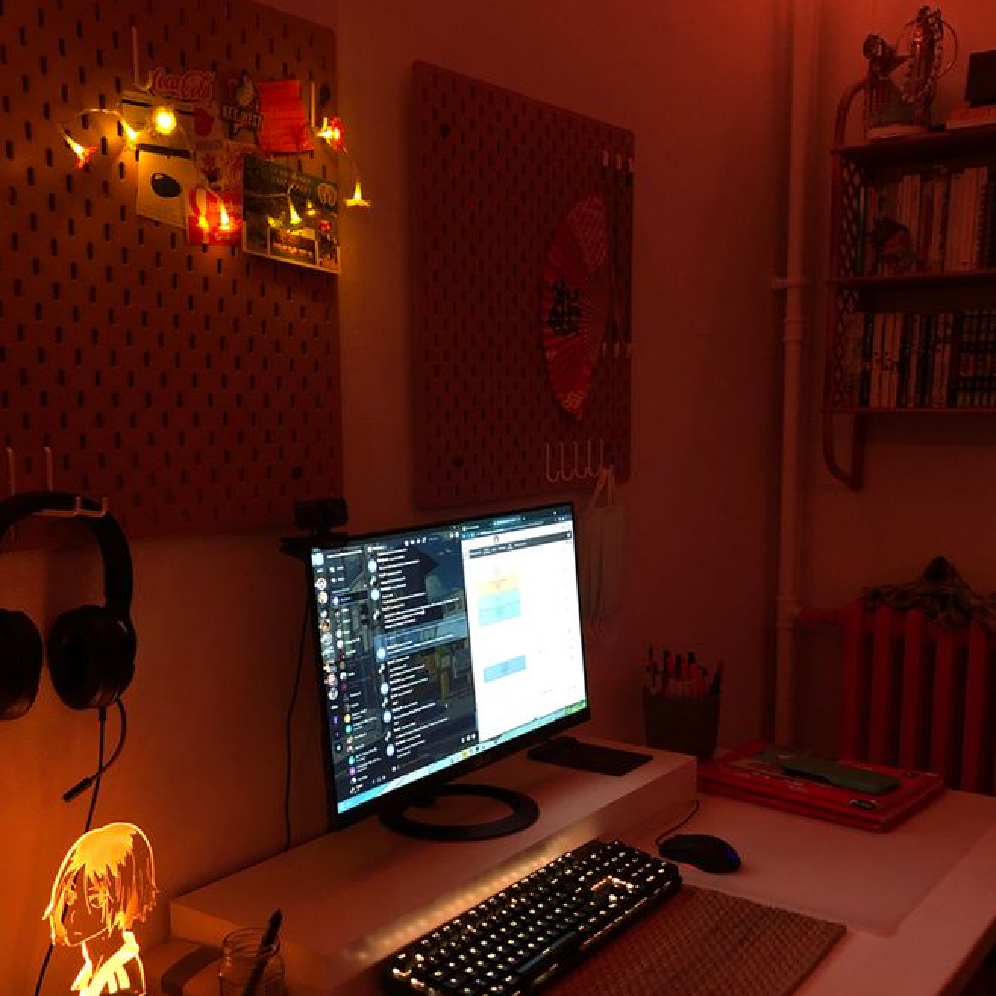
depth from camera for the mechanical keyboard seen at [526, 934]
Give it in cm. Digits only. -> 197.4
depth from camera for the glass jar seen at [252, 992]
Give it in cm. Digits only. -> 182.9
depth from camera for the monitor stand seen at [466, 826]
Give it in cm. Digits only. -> 223.1
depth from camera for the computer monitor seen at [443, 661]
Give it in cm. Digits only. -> 221.2
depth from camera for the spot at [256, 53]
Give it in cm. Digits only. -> 207.1
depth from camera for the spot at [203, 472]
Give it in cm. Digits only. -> 205.2
